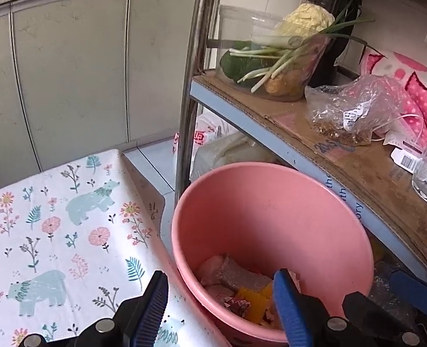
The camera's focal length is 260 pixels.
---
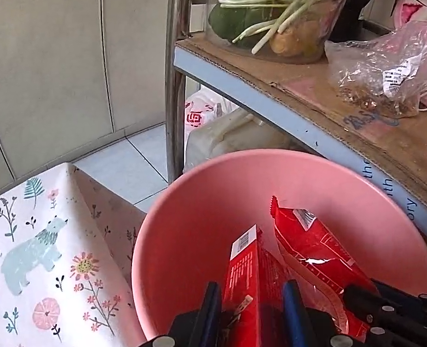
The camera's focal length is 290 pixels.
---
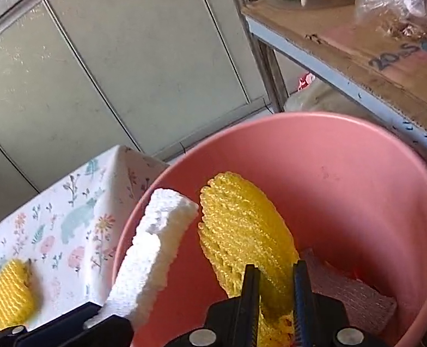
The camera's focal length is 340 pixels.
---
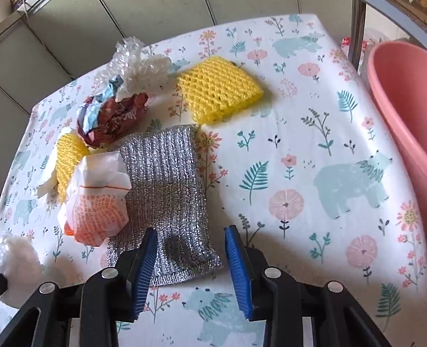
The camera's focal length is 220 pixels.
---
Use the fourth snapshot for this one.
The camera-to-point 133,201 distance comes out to 15.0 cm.
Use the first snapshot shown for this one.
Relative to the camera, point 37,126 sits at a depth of 76.5 cm.
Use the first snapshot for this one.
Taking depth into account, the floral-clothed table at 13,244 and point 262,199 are 32.1 cm apart.
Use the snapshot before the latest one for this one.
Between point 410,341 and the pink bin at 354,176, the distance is 17.0 cm.
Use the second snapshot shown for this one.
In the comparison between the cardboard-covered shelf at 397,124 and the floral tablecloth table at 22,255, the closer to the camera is the floral tablecloth table.
